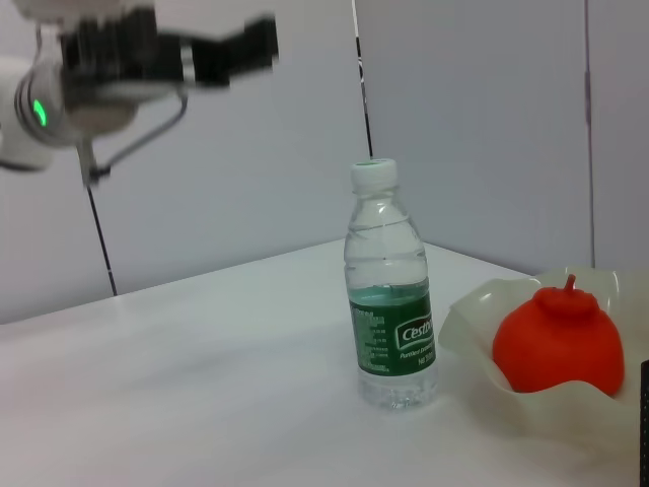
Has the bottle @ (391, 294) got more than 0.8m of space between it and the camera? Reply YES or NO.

NO.

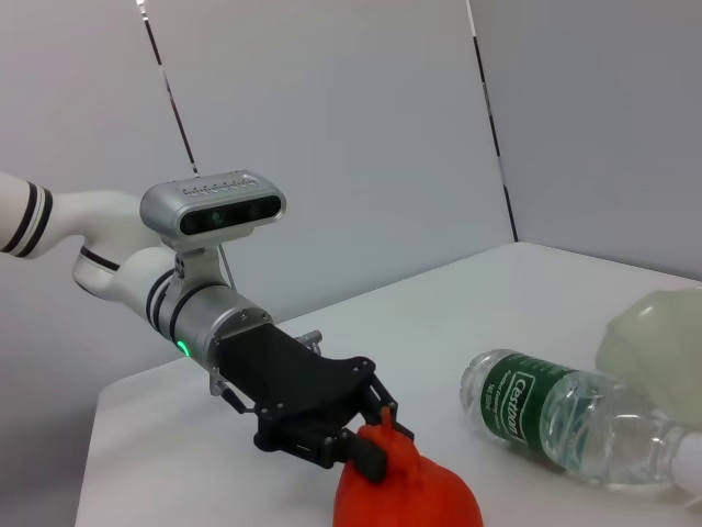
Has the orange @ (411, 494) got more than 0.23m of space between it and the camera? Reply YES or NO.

YES.

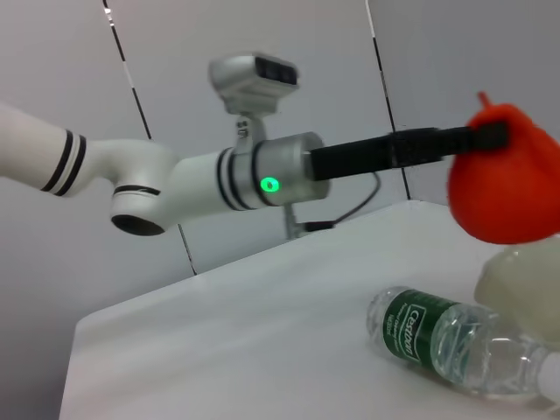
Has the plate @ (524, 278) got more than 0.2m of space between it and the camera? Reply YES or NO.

YES.

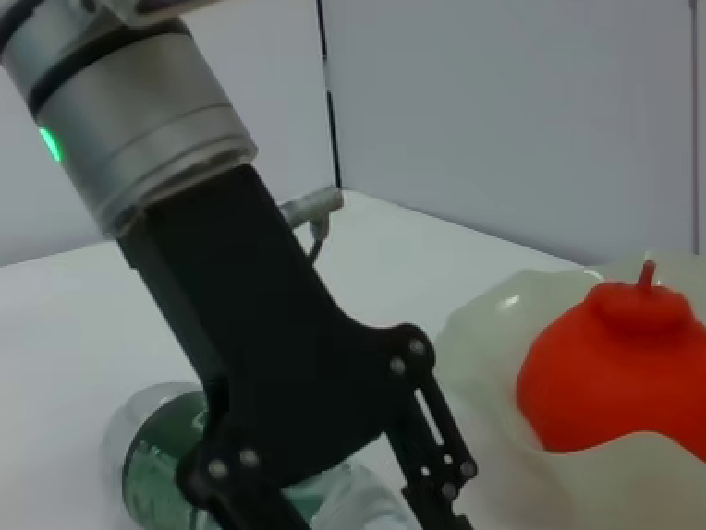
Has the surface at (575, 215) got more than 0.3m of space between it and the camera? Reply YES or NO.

YES.

